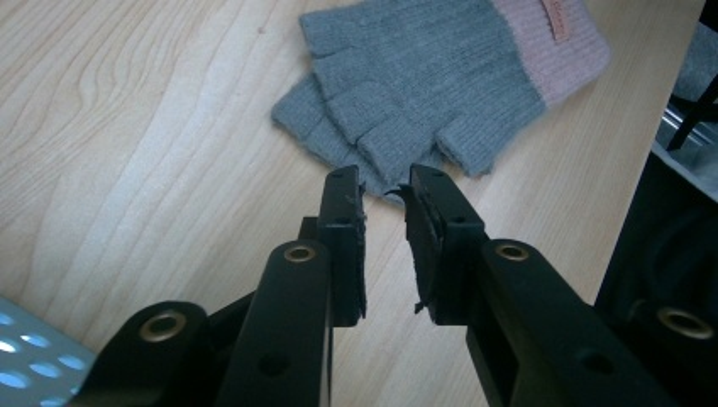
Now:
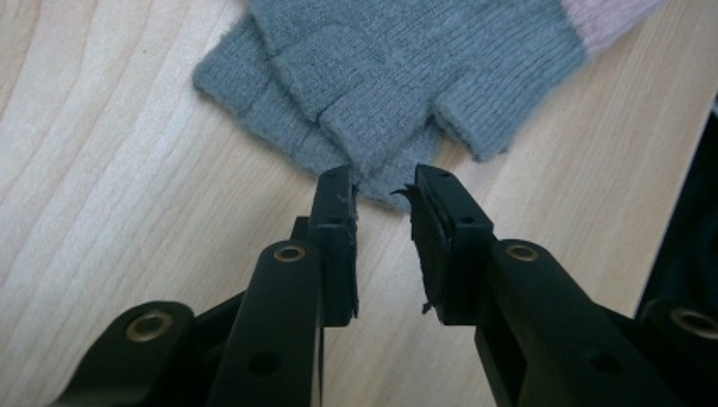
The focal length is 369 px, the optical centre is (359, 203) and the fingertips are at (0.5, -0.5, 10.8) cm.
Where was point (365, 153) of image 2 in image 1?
[388, 167]
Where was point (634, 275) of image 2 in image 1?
[593, 273]
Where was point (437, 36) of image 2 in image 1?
[439, 90]
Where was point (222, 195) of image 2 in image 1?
[284, 194]
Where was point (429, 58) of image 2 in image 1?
[433, 105]
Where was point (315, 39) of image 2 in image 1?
[357, 90]
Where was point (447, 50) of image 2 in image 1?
[446, 100]
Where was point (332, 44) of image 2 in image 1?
[368, 94]
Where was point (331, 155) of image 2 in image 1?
[364, 168]
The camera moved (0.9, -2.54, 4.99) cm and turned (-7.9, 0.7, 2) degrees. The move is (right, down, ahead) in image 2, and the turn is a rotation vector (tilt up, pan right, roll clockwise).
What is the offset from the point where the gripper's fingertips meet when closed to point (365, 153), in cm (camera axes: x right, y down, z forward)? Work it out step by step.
Match in image 1: (388, 167)
Lens distortion: small
Corrected for the turn = (388, 167) rotated by (7.9, -0.7, -2) degrees = (382, 114)
Parallax in y = 114 - 153 = -39 px
Pixels from centre = 114 - 203 = -89 px
Depth = (focal length * move down - pixels from centre * move ahead) / parallax = (369 * (-2.54) - (-89) * 4.99) / (-39) = (-937.26 - (-444.11)) / (-39) = -493.15 / (-39) = 12.6 cm
Right of the camera = (x - centre x) * depth / focal length = (365 - 359) * 12.6 / 369 = 0.2 cm
Down from the camera = (y - centre y) * depth / focal length = (153 - 203) * 12.6 / 369 = -1.7 cm
Offset = (right, down, depth) - fingertips = (0.2, -1.7, 12.6) - (0.5, -0.5, 10.8) = (-0.3, -1.2, 1.8) cm
Between the fingers? no
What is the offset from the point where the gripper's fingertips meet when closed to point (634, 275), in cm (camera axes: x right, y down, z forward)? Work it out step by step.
Match in image 1: (593, 273)
Lens distortion: small
Corrected for the turn = (593, 273) rotated by (7.9, -0.7, -2) degrees = (585, 213)
Parallax in y = 213 - 275 = -62 px
Pixels from centre = 213 - 203 = 10 px
Depth = (focal length * move down - pixels from centre * move ahead) / parallax = (369 * (-2.54) - 10 * 4.99) / (-62) = (-937.26 - 49.9) / (-62) = -987.16 / (-62) = 15.9 cm
Right of the camera: about 12.0 cm
Down from the camera: about 3.1 cm
Offset = (right, down, depth) - fingertips = (12.0, 3.1, 15.9) - (0.5, -0.5, 10.8) = (11.5, 3.6, 5.1) cm
Between the fingers? no
